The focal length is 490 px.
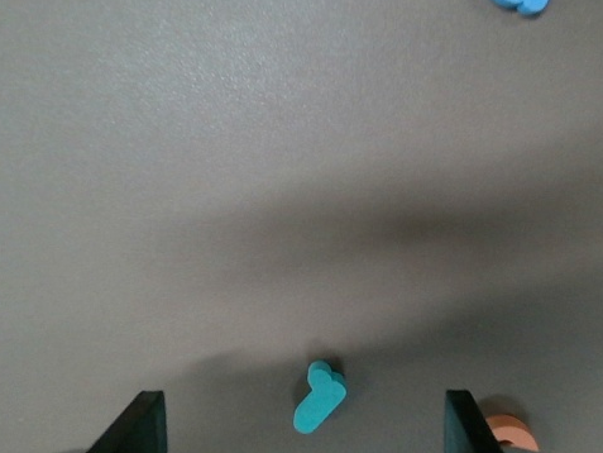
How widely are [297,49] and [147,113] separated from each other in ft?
0.189

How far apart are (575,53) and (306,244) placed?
0.118 metres

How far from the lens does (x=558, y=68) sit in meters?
0.165

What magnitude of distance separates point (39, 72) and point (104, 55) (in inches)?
0.94

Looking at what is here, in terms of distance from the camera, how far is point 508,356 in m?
0.187

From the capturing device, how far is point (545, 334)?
184mm

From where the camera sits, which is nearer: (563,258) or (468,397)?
(468,397)

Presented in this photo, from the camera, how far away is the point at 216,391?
195 mm

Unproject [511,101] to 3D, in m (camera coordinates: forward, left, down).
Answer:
(0.168, -0.075, -0.044)

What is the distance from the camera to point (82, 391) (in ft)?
0.649

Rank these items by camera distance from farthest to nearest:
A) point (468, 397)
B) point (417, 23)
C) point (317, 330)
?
point (317, 330) → point (417, 23) → point (468, 397)

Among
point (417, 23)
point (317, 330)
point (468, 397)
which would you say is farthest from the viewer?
point (317, 330)

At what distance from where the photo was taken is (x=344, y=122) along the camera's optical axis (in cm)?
17.3

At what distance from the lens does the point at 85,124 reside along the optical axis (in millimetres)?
179

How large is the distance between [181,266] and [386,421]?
0.330ft

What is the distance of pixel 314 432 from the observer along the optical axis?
0.645 feet

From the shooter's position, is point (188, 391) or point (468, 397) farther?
point (188, 391)

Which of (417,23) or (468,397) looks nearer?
(468,397)

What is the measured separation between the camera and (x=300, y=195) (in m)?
0.179

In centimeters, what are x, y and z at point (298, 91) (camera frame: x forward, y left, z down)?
(17.2, 0.1, -4.7)

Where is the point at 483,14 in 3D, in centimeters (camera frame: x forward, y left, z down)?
(16.3, -6.3, -7.3)

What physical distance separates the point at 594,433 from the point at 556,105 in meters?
0.132

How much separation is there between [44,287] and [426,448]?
6.32 inches
